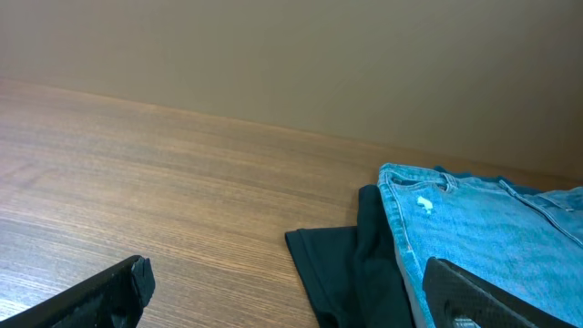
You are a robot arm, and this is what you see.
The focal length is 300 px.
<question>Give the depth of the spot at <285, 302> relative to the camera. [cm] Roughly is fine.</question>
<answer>28 cm</answer>
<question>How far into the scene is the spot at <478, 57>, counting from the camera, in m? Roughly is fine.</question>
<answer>0.50 m</answer>
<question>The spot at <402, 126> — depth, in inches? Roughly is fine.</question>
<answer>23 in</answer>
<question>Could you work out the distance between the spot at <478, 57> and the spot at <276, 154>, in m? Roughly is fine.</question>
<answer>0.38 m</answer>
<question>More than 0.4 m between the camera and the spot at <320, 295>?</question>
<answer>no</answer>
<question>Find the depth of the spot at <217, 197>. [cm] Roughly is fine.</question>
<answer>40 cm</answer>
